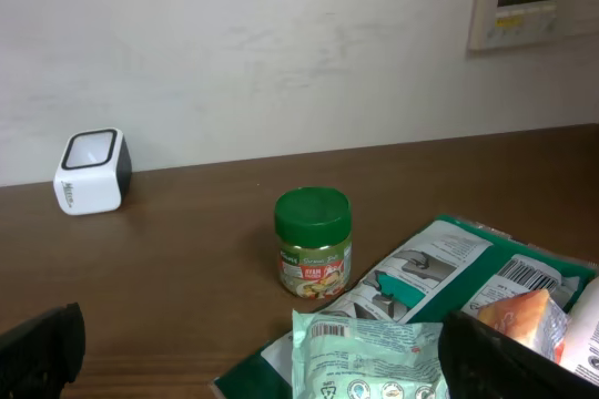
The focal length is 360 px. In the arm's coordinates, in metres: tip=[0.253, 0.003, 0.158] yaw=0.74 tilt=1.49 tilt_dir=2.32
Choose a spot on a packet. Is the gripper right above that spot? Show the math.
Packet: pixel (362, 359)
Going straight down, the gripper lands: below the image
Gap right in the image ~ 0.052 m
Gap up in the image ~ 0.081 m
Image right, in the arm's axes = (cos(yaw), sin(yaw)) = (cos(0.74), sin(0.74)) = (0.738, 0.674)
Image up, in the arm's axes = (-sin(yaw), cos(yaw)) = (-0.674, 0.738)
Move = gap right * image right + gap up * image up = 0.052 * (0.738, 0.674) + 0.081 * (-0.674, 0.738) = (-0.016, 0.095) m
Target = tip + move = (0.253, 0.003) + (-0.016, 0.095) = (0.237, 0.098) m
Distance to move = sqrt((-0.016)**2 + 0.095**2) = 0.096 m
Lined up (within 0.02 m)? 0.096 >= 0.02, so no
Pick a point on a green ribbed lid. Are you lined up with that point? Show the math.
Green ribbed lid: pixel (313, 208)
Going straight down, the gripper lands: below the image
Gap right in the image ~ 0.039 m
Gap up in the image ~ 0.193 m
Image right, in the arm's axes = (cos(yaw), sin(yaw)) = (cos(0.74), sin(0.74)) = (0.738, 0.674)
Image up, in the arm's axes = (-sin(yaw), cos(yaw)) = (-0.674, 0.738)
Move = gap right * image right + gap up * image up = 0.039 * (0.738, 0.674) + 0.193 * (-0.674, 0.738) = (-0.101, 0.169) m
Target = tip + move = (0.253, 0.003) + (-0.101, 0.169) = (0.152, 0.172) m
Distance to move = sqrt((-0.101)**2 + 0.169**2) = 0.197 m
Lined up (within 0.02 m)? 0.197 >= 0.02, so no
